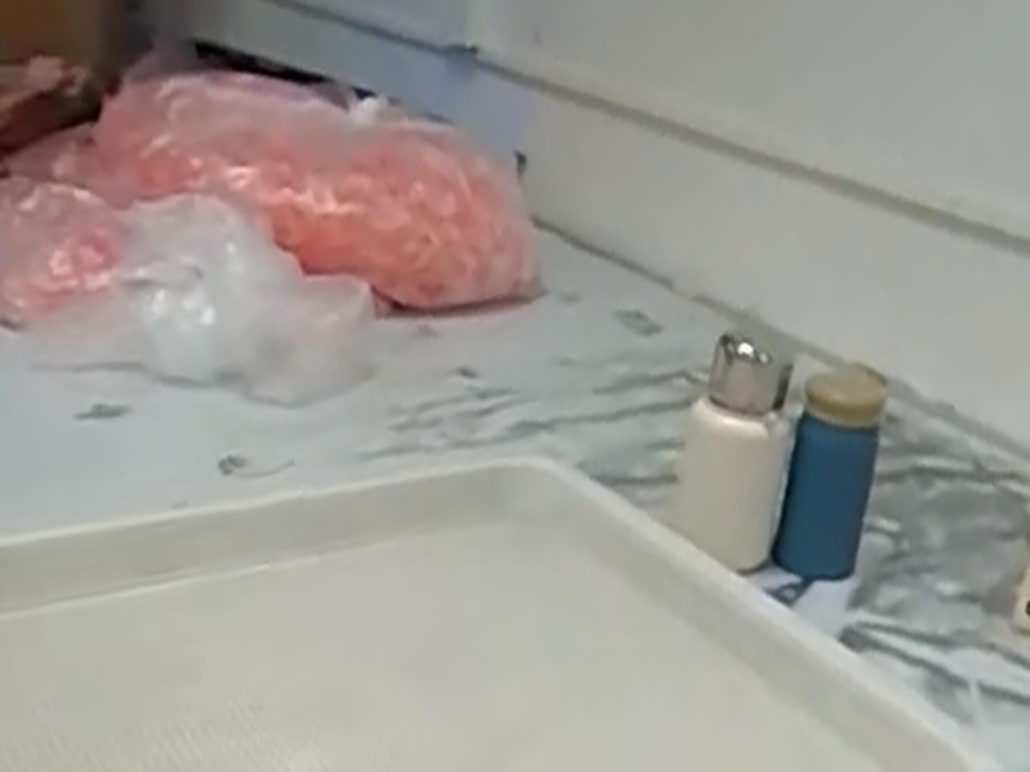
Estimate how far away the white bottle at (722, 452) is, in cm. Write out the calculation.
Endpoints: (760, 342), (713, 557)
Real size ≈ 17.8 cm
Apparent size = √((760 − 713)² + (557 − 342)²) = 220 px
Focal length ≈ 1360 px
Depth = focal length × real size ÷ apparent size = 1360 × 17.8 ÷ 220 = 110.0 cm
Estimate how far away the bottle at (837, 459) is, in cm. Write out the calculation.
Endpoints: (851, 364), (809, 580)
Real size ≈ 17.7 cm
Apparent size = √((851 − 809)² + (580 − 364)²) = 220 px
Depth = focal length × real size ÷ apparent size = 1360 × 17.7 ÷ 220 = 109.4 cm
